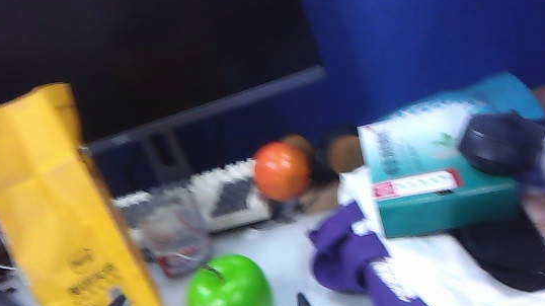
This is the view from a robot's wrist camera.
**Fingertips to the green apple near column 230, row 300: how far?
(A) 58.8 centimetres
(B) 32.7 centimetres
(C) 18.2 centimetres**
(B)

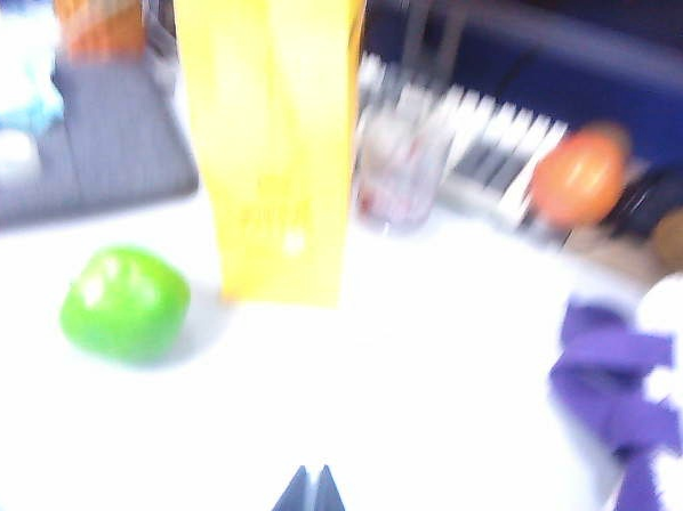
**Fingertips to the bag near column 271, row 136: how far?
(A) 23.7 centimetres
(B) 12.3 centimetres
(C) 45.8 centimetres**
(A)

